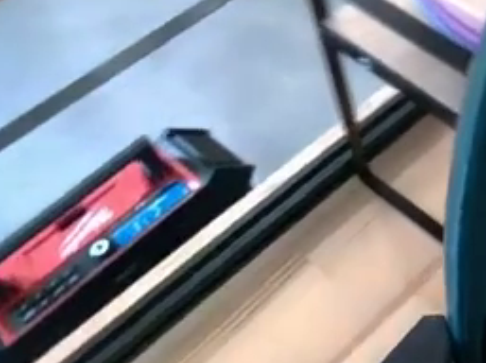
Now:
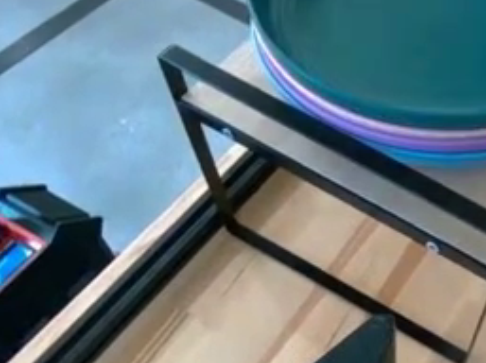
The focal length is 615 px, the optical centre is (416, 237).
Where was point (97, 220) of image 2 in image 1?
[249, 167]
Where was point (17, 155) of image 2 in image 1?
[193, 102]
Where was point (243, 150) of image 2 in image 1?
[386, 95]
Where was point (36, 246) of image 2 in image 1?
[193, 186]
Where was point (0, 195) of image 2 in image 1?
[169, 135]
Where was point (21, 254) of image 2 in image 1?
[180, 192]
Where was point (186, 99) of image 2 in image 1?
[328, 24]
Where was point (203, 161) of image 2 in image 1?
[341, 98]
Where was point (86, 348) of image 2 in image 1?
[206, 278]
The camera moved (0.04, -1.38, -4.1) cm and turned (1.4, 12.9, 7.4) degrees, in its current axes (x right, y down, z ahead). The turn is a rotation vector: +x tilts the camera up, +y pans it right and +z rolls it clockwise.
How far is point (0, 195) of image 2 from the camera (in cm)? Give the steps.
Same point in image 1: (169, 135)
Lens distortion: too large to triangulate
Depth ≈ 97.5 cm
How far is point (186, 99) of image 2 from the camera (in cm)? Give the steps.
Same point in image 1: (328, 24)
Lens distortion: small
With the camera's turn undone = (328, 24) rotated by (-1.4, -12.9, -7.4) degrees = (153, 50)
Disparity in y = 50 − 99 = -49 px
Pixels from centre = 50 − 237 = -187 px
Depth = (focal length × move down − pixels from centre × move ahead) / disparity = (615 × (-1.38) − (-187) × (-4.1)) / (-49) = (-848.7 − 766.7) / (-49) = -1615.4 / (-49) = 33.0 cm
